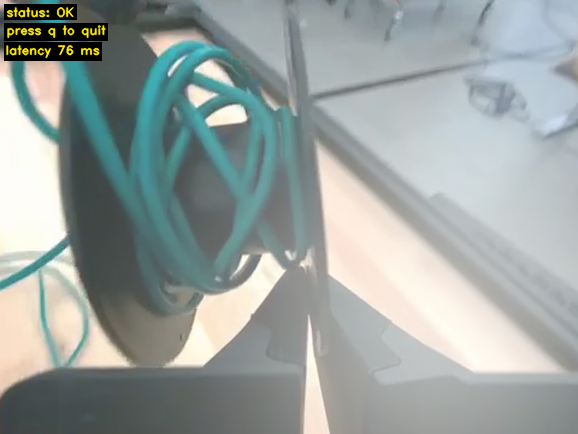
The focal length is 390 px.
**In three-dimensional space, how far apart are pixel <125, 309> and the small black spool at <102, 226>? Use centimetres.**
around 1.9 centimeters

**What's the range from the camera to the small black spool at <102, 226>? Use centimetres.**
around 7.5 centimeters

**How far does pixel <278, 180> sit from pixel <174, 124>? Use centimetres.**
around 2.7 centimeters

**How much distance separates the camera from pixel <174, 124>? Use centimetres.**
around 8.7 centimeters

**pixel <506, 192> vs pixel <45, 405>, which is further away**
pixel <506, 192>

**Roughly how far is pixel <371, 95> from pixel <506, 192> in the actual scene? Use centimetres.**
around 85.4 centimeters

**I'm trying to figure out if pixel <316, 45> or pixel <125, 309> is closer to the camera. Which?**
pixel <125, 309>

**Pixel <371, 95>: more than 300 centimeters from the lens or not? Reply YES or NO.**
NO

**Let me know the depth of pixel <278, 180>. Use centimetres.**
around 8.9 centimeters

